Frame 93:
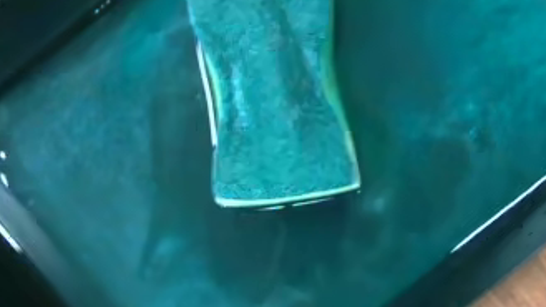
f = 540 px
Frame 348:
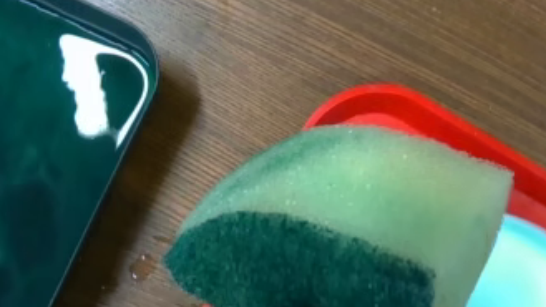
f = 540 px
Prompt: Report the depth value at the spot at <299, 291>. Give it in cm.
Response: 7.0 cm.

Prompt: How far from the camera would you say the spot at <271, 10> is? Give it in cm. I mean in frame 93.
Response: 20.1 cm.

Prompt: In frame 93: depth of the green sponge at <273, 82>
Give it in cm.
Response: 20.1 cm.

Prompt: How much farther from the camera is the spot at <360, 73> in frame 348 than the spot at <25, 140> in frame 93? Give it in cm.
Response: 5.8 cm.

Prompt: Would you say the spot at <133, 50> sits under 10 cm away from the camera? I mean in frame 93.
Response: No.

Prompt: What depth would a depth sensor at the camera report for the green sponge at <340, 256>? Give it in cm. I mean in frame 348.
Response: 6.6 cm.

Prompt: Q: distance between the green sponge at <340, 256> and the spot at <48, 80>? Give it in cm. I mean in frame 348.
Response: 26.4 cm.

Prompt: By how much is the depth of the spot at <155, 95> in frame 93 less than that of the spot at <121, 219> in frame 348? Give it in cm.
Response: 6.1 cm.

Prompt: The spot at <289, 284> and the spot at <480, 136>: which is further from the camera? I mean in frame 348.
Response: The spot at <480, 136>.

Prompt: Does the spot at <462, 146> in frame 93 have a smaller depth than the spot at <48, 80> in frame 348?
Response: Yes.

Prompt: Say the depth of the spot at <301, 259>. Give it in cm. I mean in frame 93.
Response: 22.7 cm.

